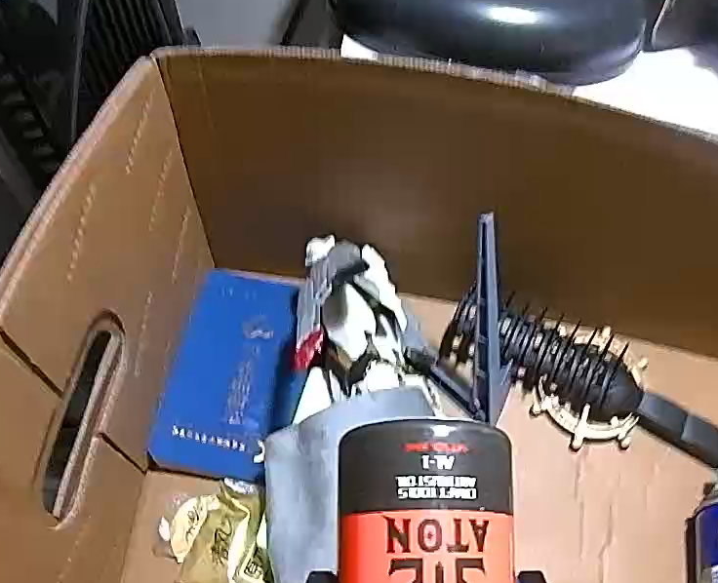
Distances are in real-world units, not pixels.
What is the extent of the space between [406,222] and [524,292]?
75 millimetres

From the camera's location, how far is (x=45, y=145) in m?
0.205

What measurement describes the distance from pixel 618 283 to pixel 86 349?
0.248 meters

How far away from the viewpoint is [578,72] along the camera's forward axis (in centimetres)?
23.3

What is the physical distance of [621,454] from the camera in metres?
0.286

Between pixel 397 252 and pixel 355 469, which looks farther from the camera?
pixel 397 252

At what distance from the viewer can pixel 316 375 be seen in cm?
28.3

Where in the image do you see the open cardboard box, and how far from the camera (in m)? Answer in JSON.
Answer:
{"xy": [626, 195], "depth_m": 0.243}

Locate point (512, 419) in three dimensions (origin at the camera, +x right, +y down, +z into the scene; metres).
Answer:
(0.079, 0.065, 0.298)

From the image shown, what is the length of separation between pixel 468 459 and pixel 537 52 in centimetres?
18.8

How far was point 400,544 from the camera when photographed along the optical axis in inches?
3.65

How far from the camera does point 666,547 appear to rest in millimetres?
257

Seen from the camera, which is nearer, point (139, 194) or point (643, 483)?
point (139, 194)

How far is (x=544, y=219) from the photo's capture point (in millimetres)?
268

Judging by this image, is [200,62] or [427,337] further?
[427,337]

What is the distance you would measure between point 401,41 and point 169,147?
11.1 centimetres

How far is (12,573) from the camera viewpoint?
168mm

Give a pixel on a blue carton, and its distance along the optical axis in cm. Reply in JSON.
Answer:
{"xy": [226, 380], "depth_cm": 30.2}

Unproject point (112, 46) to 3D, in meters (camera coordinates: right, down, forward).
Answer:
(-0.106, -0.111, 0.231)
